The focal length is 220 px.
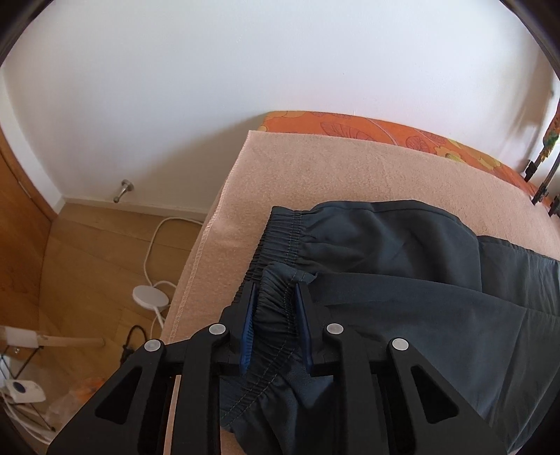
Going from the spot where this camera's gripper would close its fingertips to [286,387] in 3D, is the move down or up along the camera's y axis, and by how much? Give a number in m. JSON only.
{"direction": "down", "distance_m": 0.044}

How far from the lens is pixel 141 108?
1.027 ft

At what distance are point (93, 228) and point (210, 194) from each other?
0.56 metres

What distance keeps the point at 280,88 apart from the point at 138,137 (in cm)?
33.6

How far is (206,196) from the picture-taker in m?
0.51

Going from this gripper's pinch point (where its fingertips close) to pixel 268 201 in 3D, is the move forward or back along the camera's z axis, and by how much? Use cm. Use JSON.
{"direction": "forward", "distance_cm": 4.3}

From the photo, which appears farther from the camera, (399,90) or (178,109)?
(178,109)

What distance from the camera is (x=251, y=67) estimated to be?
244 mm

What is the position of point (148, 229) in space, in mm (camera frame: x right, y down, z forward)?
(-398, -10, 588)

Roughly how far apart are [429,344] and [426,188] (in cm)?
15.4

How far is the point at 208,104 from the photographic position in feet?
1.00

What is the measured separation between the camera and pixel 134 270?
0.51 metres

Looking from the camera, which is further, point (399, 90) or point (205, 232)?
point (399, 90)

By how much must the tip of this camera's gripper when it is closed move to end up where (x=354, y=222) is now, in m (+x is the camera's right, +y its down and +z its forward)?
(0.054, -0.042, 0.010)

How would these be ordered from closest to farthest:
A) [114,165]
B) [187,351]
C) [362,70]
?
[187,351], [362,70], [114,165]

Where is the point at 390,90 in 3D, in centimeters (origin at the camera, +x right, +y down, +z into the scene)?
(16.5, -20.4, 22.6)

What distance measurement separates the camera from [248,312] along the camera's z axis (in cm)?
8.8

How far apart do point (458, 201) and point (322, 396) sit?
221mm

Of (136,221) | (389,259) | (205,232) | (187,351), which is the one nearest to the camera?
(187,351)

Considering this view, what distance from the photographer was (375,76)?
216mm

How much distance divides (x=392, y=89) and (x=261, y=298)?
12.51 inches

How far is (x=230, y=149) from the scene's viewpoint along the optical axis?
38.3cm

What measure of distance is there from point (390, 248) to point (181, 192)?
20.55 inches

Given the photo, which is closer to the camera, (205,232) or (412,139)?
(205,232)

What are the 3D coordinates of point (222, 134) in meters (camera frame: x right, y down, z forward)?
(-0.097, -0.178, 0.355)

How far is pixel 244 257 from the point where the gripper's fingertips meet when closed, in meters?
0.03

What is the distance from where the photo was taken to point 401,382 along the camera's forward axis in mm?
45
